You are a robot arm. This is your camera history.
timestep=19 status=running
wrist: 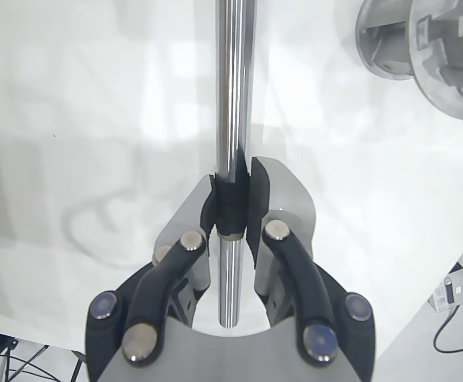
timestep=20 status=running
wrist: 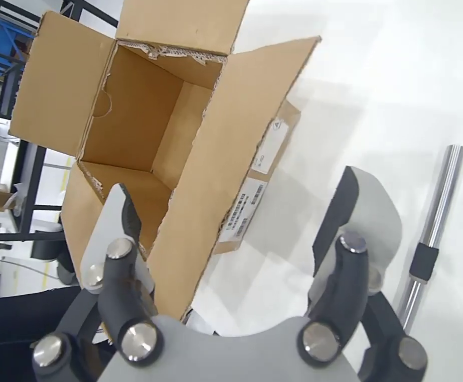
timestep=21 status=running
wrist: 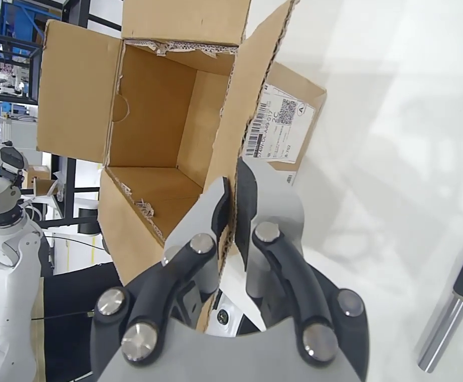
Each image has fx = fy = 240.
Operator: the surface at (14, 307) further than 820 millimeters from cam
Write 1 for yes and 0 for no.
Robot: 0
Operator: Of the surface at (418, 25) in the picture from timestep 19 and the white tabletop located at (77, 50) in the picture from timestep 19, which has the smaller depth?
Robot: It's the surface at (418, 25) in the picture from timestep 19.
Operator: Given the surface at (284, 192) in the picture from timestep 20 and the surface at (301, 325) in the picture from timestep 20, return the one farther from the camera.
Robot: Probably the surface at (284, 192) in the picture from timestep 20.
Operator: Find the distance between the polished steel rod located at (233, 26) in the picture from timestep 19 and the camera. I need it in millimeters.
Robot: Around 77 millimeters.
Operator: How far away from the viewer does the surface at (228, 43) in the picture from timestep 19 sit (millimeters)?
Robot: Its depth is about 80 millimeters.
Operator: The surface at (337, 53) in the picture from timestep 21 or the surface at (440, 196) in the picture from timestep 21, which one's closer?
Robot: The nearer one is the surface at (440, 196) in the picture from timestep 21.
